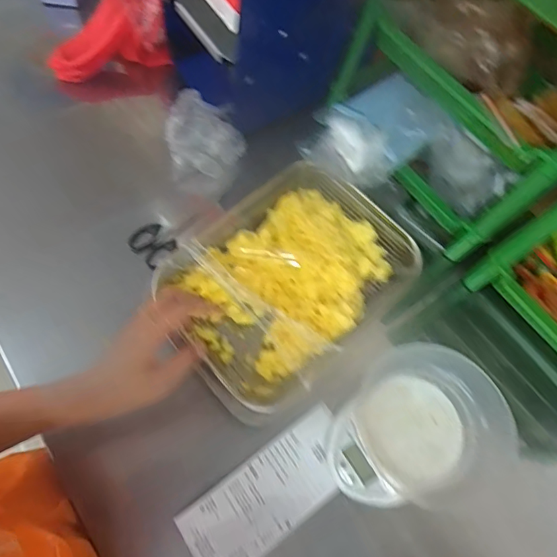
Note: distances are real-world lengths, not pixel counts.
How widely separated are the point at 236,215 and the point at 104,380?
0.266 metres

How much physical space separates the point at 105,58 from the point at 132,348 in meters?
0.503

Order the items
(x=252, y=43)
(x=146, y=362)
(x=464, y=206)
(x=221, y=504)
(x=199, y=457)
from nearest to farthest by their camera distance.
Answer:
(x=146, y=362), (x=221, y=504), (x=252, y=43), (x=464, y=206), (x=199, y=457)

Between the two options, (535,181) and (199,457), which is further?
(199,457)

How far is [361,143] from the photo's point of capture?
0.588 m

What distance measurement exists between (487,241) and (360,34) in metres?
0.302

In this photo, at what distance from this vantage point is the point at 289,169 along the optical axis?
0.598 meters

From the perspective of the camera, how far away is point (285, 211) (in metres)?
0.618

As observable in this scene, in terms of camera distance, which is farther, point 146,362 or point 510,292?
point 510,292

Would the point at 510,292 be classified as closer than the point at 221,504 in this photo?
No

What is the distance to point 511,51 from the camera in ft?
1.720

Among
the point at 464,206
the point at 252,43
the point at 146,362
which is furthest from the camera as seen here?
the point at 464,206

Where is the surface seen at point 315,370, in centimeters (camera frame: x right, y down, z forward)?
(3.9, 10.2, 54.7)

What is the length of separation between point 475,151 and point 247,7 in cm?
33.1

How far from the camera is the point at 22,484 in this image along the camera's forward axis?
458mm

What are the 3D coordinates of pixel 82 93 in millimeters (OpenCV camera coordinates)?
(-337, -318, 755)

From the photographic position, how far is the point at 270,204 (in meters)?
0.606

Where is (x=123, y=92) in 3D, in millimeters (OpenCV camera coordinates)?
(-274, -329, 786)

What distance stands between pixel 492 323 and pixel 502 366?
0.209 feet

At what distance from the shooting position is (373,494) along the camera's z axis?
0.528 metres

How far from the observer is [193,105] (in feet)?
2.038

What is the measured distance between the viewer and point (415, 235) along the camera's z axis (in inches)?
27.29

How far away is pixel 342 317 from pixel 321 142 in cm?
22.9
